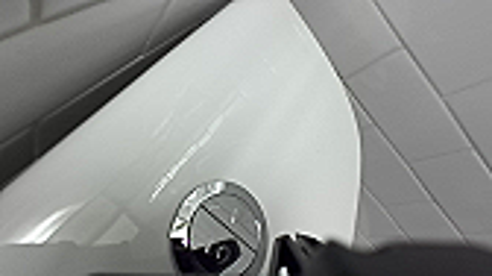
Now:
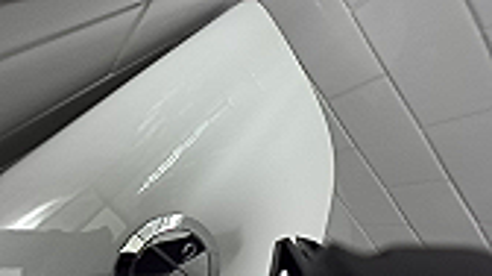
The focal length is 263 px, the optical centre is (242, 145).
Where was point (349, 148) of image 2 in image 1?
[368, 125]
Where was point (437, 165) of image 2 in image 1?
[460, 134]
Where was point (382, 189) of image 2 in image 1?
[402, 163]
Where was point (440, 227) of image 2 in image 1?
[466, 199]
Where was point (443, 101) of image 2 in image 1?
[463, 67]
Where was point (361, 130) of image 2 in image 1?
[380, 106]
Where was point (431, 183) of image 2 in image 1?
[454, 153]
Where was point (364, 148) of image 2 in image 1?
[383, 124]
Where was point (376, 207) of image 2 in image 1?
[398, 184]
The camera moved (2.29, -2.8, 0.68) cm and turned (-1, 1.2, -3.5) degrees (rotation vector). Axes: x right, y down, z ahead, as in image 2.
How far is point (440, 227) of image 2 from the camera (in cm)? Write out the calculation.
Match in image 1: (466, 199)
Lens distortion: small
Corrected for the turn = (466, 199) rotated by (1, -1.2, 3.5) degrees = (452, 206)
Parallax in y = 206 - 227 = -21 px
Pixels from centre = 206 - 145 = 61 px
Depth = (focal length * move down - pixels from centre * move ahead) / parallax = (263 * (-2.8) - 61 * 0.68) / (-21) = (-736.4 - 41.48) / (-21) = -777.88 / (-21) = 37.0 cm
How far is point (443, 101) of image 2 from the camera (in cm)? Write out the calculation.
Match in image 1: (463, 67)
Lens distortion: small
Corrected for the turn = (463, 67) rotated by (1, -1.2, 3.5) degrees = (459, 77)
Parallax in y = 77 - 101 = -24 px
Pixels from centre = 77 - 145 = -68 px
Depth = (focal length * move down - pixels from centre * move ahead) / parallax = (263 * (-2.8) - (-68) * 0.68) / (-24) = (-736.4 - (-46.24)) / (-24) = -690.16 / (-24) = 28.8 cm
